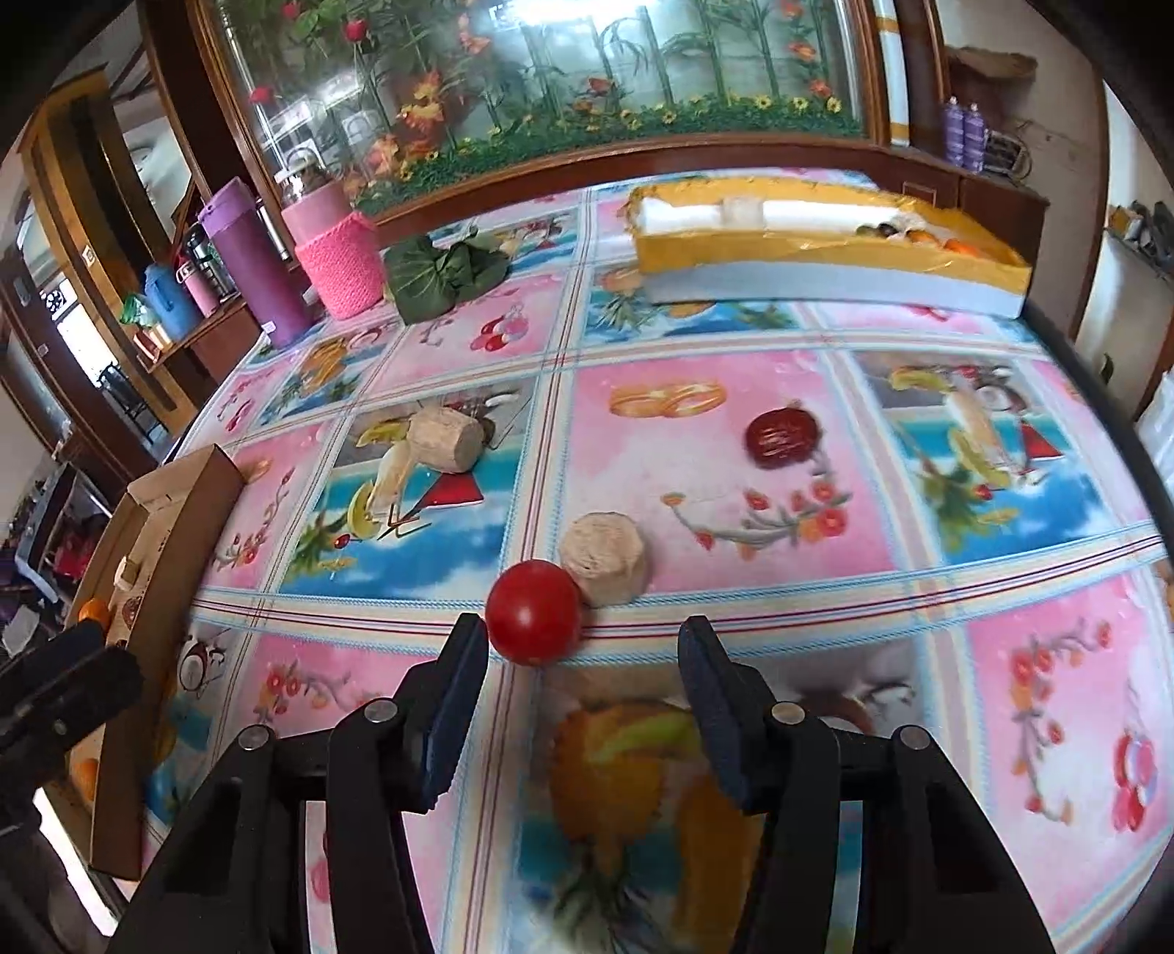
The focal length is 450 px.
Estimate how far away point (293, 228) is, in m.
0.31
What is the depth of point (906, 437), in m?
0.15
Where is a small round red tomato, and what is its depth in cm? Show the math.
Location: (532, 607)
Endpoints: (533, 560), (533, 665)
Apparent span = 665 - 560 = 105 px
Actual span ≈ 3.1 cm
Distance from the camera = focal length × actual span / apparent span = 450 × 3.1 / 105 = 13.3 cm
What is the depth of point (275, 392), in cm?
34.2
